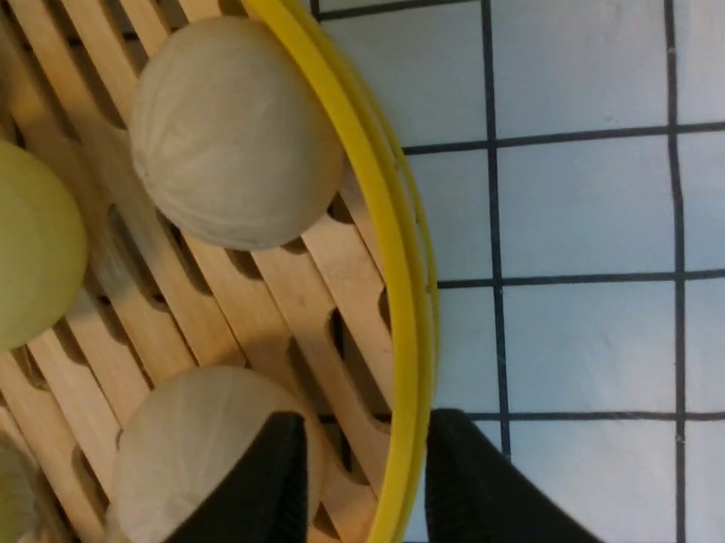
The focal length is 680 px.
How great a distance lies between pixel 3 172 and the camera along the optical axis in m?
0.157

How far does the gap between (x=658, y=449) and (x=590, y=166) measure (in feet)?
0.269

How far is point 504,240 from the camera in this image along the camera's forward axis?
19.5 centimetres

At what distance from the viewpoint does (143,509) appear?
0.149 metres

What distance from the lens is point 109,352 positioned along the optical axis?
0.185 meters

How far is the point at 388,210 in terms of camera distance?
0.445ft

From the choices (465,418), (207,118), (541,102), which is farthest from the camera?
(541,102)

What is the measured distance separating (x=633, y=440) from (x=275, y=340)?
0.347 feet

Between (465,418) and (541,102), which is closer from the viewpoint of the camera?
(465,418)

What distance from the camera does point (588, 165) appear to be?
190 millimetres

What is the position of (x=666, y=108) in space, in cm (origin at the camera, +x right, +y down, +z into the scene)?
(8.1, -4.3, 18.6)

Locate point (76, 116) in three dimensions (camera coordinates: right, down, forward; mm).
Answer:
(-76, -41, 182)

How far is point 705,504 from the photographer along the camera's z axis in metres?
0.196

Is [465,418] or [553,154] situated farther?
[553,154]

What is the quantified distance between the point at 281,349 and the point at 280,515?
0.296 feet

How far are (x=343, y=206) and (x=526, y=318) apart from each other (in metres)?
0.063

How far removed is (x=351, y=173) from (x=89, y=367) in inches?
3.56

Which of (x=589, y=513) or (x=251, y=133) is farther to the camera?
(x=589, y=513)

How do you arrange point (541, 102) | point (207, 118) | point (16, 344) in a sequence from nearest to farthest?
point (207, 118) → point (16, 344) → point (541, 102)

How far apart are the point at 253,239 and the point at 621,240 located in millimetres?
104

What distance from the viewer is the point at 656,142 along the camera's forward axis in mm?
188

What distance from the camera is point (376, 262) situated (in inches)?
6.85

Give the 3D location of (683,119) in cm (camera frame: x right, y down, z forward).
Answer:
(8.5, -4.0, 18.6)
